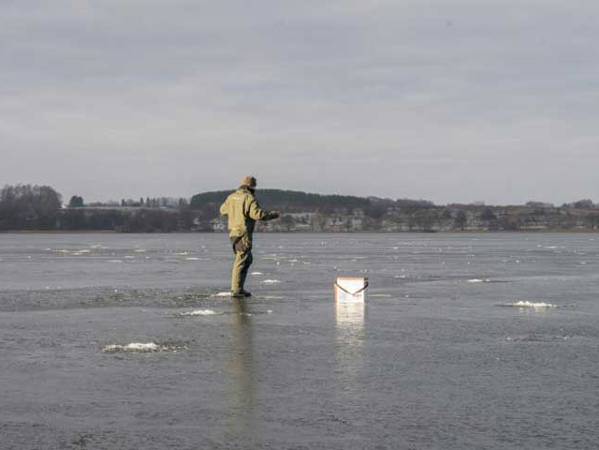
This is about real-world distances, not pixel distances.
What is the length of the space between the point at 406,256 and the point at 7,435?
144ft

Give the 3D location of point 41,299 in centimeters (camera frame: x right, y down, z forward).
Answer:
(-477, 138, 1810)

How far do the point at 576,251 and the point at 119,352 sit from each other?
168 ft

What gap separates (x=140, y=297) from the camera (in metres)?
18.5

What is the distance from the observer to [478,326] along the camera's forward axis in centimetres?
1332

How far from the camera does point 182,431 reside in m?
6.77

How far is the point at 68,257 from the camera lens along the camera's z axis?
44.9m

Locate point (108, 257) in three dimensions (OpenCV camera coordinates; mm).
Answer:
(-8748, 1477, 44747)

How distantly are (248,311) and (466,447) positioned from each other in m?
9.22

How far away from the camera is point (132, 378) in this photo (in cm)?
889

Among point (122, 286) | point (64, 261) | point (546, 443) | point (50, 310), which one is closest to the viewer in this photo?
point (546, 443)

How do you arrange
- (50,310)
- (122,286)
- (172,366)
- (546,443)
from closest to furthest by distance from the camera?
(546,443) → (172,366) → (50,310) → (122,286)

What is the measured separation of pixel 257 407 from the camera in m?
7.59

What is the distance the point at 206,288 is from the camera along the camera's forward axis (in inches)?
841

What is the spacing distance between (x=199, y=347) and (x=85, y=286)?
466 inches

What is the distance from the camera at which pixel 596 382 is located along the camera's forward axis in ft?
28.9

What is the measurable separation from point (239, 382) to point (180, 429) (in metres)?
1.84

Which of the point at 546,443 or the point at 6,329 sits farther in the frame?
the point at 6,329

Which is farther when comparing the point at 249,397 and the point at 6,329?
the point at 6,329

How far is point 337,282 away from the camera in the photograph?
56.9 feet

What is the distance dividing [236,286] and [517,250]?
45.9 metres

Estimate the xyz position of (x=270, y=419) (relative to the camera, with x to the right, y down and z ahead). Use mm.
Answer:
(-209, 1419, 7177)

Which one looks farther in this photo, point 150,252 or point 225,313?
point 150,252
